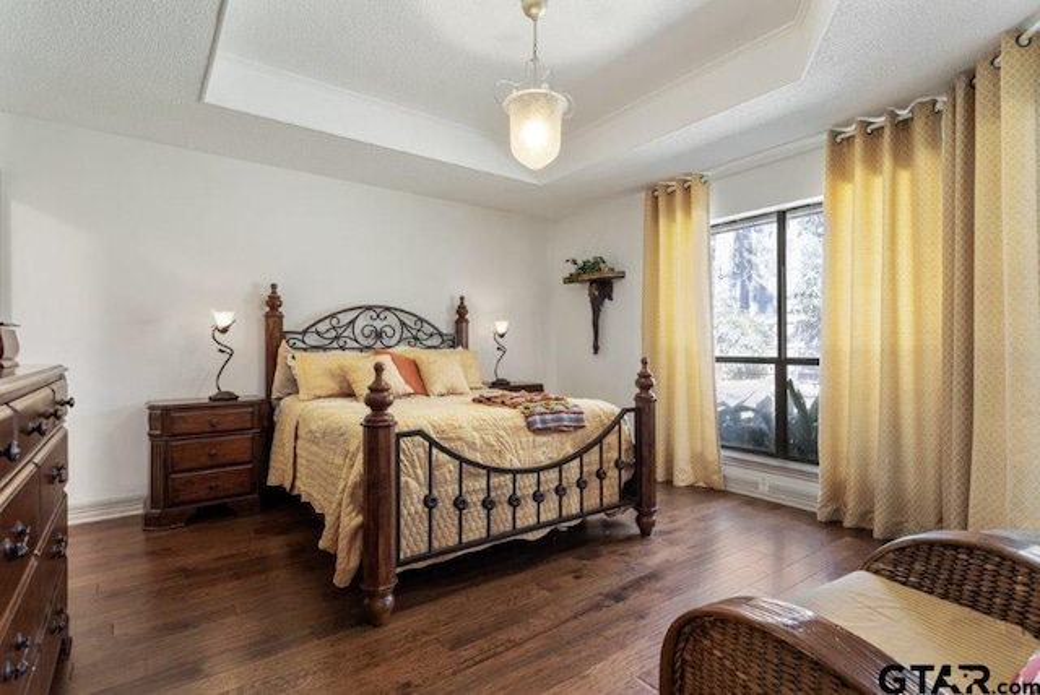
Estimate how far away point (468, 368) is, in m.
4.215
